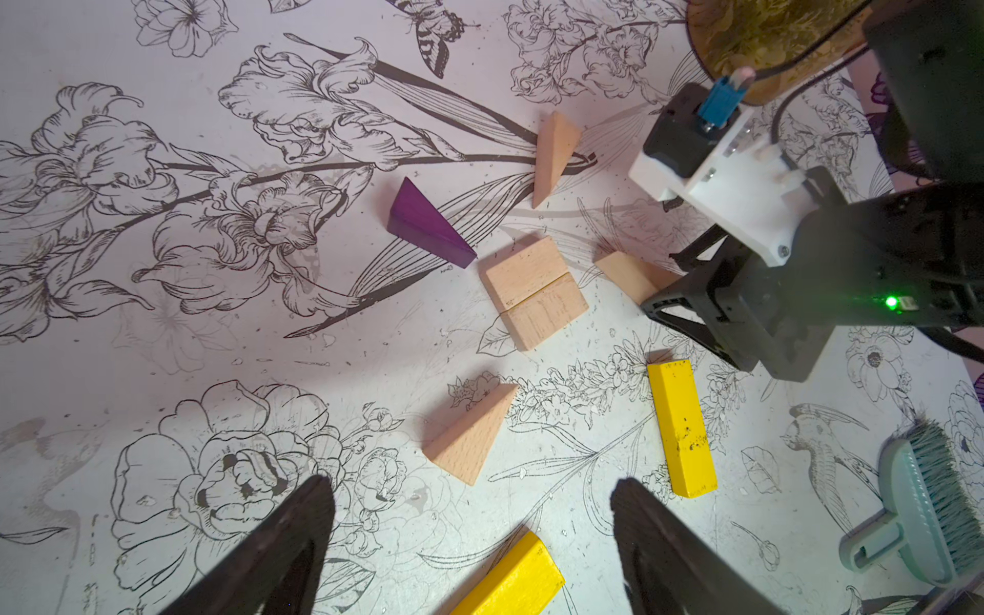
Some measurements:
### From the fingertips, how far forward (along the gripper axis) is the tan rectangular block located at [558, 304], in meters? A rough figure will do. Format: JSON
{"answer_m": 0.16}

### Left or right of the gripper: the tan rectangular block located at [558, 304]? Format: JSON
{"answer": "right"}

